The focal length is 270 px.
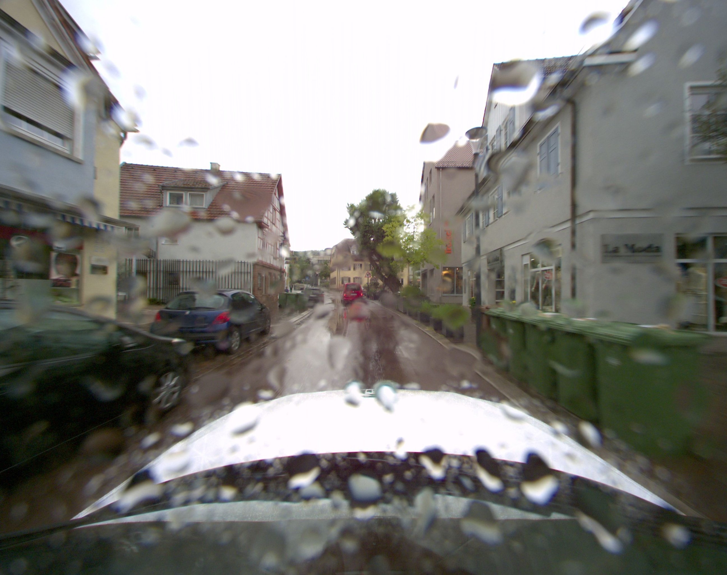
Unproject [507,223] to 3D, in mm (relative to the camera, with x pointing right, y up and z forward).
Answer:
(5415, 2419, 10629)

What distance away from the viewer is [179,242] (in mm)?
17836

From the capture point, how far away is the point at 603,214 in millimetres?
6100

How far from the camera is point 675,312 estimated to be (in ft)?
21.1

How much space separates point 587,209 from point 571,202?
437 millimetres

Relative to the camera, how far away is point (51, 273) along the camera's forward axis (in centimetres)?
791

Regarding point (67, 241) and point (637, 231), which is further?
point (67, 241)

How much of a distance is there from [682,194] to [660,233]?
2.91 ft

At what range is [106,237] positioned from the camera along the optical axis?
7.98 meters

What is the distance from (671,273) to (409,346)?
598cm

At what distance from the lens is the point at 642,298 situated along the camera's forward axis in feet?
19.7

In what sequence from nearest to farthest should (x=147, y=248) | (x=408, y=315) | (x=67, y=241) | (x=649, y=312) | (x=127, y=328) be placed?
1. (x=127, y=328)
2. (x=649, y=312)
3. (x=67, y=241)
4. (x=408, y=315)
5. (x=147, y=248)

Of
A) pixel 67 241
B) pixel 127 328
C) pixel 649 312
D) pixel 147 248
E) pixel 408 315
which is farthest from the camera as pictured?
pixel 147 248

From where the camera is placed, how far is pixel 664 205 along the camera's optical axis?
5925 mm

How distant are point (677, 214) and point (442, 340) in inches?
228

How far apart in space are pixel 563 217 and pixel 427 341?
473cm

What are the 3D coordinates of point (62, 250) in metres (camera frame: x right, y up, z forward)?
(-9.02, 1.04, 8.02)

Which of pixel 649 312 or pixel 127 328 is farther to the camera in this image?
pixel 649 312

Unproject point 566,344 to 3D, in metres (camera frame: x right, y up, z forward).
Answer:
(2.30, -0.67, 3.16)

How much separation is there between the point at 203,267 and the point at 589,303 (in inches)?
785

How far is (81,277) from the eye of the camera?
7232 millimetres

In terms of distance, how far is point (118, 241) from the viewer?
27.4 feet

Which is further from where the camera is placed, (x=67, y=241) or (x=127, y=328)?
(x=67, y=241)
